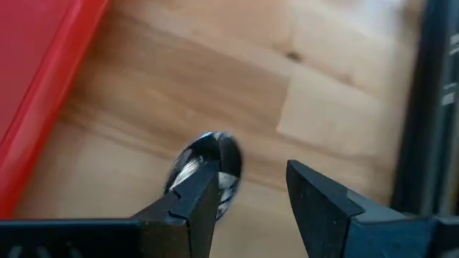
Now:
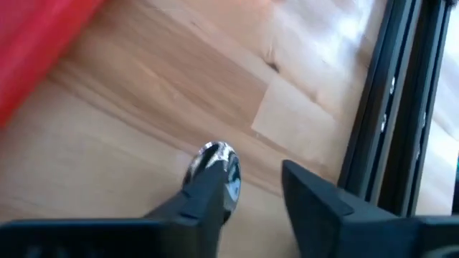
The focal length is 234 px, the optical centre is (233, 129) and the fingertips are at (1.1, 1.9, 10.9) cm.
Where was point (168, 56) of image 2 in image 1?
[175, 74]
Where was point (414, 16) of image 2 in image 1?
out of view
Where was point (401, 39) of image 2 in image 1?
out of view
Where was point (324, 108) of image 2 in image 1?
[364, 90]
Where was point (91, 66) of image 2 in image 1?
[101, 102]
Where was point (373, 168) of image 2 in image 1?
[441, 150]
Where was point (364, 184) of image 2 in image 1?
[430, 172]
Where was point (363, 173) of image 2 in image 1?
[426, 159]
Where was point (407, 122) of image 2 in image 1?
out of view
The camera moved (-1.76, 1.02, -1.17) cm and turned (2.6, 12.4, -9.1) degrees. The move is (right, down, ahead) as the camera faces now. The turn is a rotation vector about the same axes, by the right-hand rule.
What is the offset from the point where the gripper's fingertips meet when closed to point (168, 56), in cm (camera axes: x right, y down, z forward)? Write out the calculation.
Same point in image 1: (175, 74)
Lens distortion: small
Without the rotation = (175, 74) rotated by (-2.6, -12.4, 9.1) degrees = (128, 68)
Disparity in x = 128 - 168 = -40 px
Pixels from centre = 128 - 233 = -105 px
Depth = (focal length * move right - pixels from centre * move ahead) / disparity = (234 * (-1.76) - (-105) * (-1.17)) / (-40) = (-411.84 - 122.85) / (-40) = -534.69 / (-40) = 13.4 cm
Right of the camera = (x - centre x) * depth / focal length = (168 - 233) * 13.4 / 234 = -3.7 cm
Down from the camera = (y - centre y) * depth / focal length = (56 - 129) * 13.4 / 234 = -4.2 cm
From the fingertips = (right, down, depth) - fingertips = (-3.7, -4.2, 13.4) - (1.1, 1.9, 10.9) = (-4.8, -6.1, 2.5) cm
If I closed now, would that point be between the fingertips? no
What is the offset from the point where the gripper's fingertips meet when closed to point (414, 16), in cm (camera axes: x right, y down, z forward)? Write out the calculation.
Same point in image 1: out of view, so can't triangulate
Depth ≈ 24.3 cm
Right of the camera ≈ 19.1 cm
Down from the camera ≈ -12.0 cm
From the fingertips = (right, down, depth) - fingertips = (19.1, -12.0, 24.3) - (1.1, 1.9, 10.9) = (18.0, -13.9, 13.4) cm
If I closed now, would that point be between the fingertips? no
